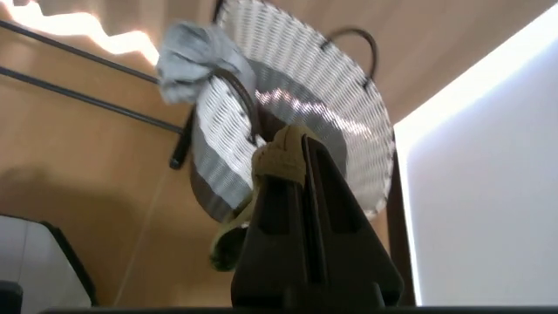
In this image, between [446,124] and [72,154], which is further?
[446,124]

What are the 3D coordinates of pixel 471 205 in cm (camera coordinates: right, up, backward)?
(55.0, -13.3, -79.4)

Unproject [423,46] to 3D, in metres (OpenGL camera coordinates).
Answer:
(0.477, 0.366, -0.916)

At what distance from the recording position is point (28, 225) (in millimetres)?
447

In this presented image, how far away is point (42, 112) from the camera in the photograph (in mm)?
729

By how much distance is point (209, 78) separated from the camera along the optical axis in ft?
1.502

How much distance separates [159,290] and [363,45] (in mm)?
946

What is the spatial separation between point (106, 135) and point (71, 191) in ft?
0.553

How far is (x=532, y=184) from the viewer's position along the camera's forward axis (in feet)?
2.199

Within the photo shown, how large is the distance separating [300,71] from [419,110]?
603mm

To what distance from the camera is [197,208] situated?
77.8 centimetres

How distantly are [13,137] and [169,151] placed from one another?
0.363 m

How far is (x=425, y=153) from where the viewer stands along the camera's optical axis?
39.38 inches

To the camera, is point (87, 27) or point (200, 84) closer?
point (200, 84)

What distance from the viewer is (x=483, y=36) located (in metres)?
0.837

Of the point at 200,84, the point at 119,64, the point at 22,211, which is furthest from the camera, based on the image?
the point at 119,64

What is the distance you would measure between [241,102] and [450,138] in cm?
78.5

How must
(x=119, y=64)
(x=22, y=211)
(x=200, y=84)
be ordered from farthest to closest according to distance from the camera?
(x=119, y=64) > (x=22, y=211) > (x=200, y=84)

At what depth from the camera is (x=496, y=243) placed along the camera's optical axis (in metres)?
0.708

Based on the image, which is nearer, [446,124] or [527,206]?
[527,206]

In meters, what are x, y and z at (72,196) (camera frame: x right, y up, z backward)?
(-0.497, -0.093, -0.678)

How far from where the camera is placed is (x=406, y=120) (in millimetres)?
1130

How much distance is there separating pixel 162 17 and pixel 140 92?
0.265 metres
